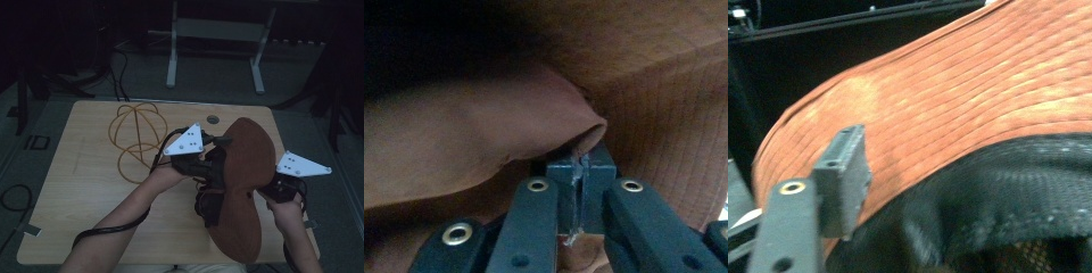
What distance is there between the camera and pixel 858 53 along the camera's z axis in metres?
1.139

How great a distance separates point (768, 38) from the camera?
3.648ft

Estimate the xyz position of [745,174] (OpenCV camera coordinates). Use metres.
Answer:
(-0.902, 0.209, 1.312)

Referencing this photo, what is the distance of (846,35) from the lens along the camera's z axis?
1.097 metres

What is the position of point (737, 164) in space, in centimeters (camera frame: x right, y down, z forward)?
(-91.9, 14.9, 127.4)

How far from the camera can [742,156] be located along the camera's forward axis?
50.32 inches

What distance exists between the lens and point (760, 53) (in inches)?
45.87

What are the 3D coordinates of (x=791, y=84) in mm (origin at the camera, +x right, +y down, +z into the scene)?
(-603, -265, 1238)

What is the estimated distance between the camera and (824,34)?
1105 millimetres

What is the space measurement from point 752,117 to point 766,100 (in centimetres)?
12.1

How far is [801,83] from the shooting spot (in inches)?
48.64

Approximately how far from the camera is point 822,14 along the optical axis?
1102 millimetres

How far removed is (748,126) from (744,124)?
2.6cm

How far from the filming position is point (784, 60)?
118.0cm

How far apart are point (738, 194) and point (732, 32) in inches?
45.60
